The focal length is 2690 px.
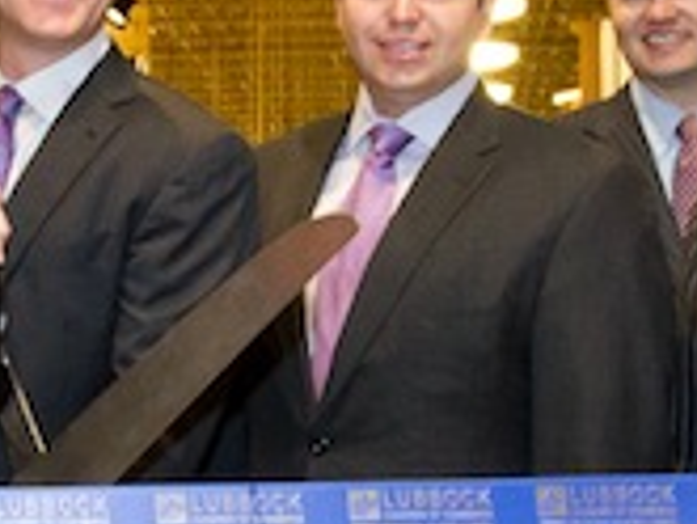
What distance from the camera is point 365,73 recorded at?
341 cm

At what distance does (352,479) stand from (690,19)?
1483 mm

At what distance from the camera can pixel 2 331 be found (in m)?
3.01

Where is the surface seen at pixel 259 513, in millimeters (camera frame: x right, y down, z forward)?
(-94, 266, 2845)

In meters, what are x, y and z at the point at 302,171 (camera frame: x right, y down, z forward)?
(-0.06, -0.12, 3.49)

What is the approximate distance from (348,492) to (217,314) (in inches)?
10.0

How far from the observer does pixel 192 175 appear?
305 centimetres

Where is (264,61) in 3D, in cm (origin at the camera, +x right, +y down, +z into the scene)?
(-106, -251, 3385)

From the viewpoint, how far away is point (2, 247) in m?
2.84

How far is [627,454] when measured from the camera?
3.18 metres

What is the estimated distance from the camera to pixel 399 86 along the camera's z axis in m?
3.37

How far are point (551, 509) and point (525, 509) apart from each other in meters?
0.03

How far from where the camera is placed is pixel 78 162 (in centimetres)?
307

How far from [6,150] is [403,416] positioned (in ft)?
1.85

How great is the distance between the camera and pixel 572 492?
2948mm

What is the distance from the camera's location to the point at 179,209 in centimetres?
303

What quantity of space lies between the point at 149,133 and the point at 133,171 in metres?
0.06
